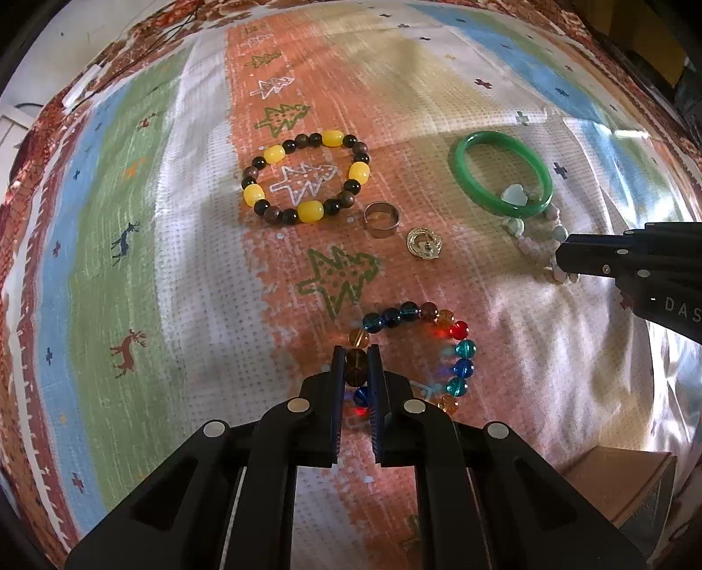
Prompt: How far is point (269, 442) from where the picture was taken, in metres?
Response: Somewhere near 0.062 m.

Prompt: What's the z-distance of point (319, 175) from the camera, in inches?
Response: It's 6.1 in away.

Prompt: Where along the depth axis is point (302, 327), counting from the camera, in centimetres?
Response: Looks like 12.6 cm.

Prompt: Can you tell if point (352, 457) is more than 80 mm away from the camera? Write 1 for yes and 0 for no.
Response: 1

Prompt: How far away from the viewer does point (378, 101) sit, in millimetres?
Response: The camera is 174 mm from point (378, 101).

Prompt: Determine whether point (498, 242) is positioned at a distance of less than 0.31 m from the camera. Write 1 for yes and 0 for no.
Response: 1

